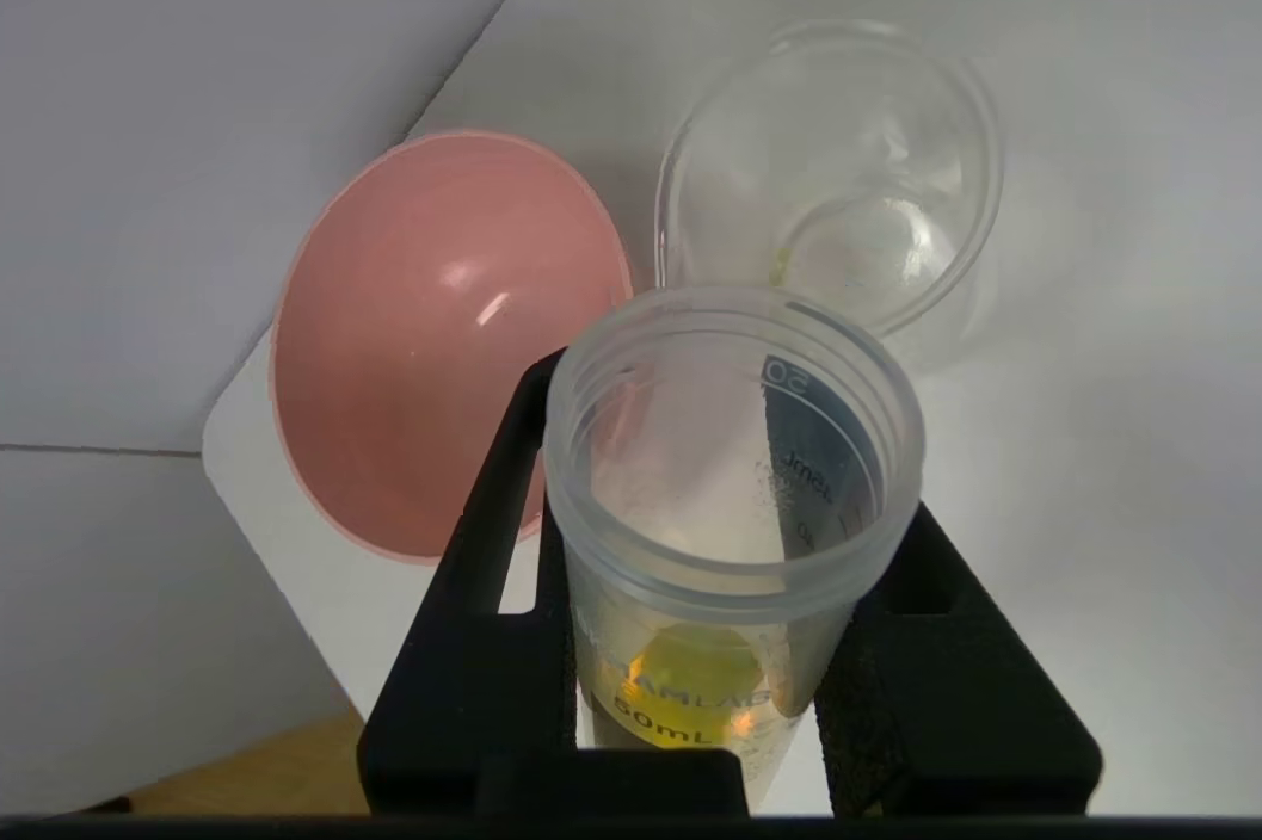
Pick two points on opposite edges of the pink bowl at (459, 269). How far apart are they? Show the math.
Real size ≈ 15.1 cm
Edge pixels: (305, 489), (551, 153)
Size in pixels = √((551 - 305)² + (489 - 153)²) = 416 px
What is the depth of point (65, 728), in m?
0.560
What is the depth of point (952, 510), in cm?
27.3
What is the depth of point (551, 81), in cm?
35.3
